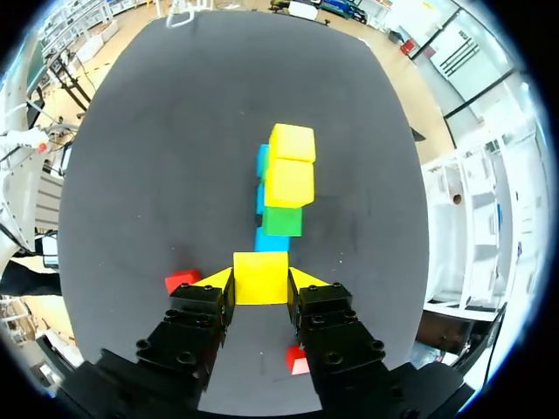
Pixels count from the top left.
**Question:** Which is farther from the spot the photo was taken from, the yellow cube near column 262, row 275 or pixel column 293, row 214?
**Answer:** Pixel column 293, row 214.

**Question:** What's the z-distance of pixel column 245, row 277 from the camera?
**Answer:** ~106 mm.

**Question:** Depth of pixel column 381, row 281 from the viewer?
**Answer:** ~217 mm.

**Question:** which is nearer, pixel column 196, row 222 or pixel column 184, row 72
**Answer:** Pixel column 196, row 222.

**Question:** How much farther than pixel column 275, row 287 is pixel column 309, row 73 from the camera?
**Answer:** ~157 mm.

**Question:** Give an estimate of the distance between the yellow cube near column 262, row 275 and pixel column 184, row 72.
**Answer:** ~317 mm.

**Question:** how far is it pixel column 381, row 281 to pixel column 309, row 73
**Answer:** ~361 mm.

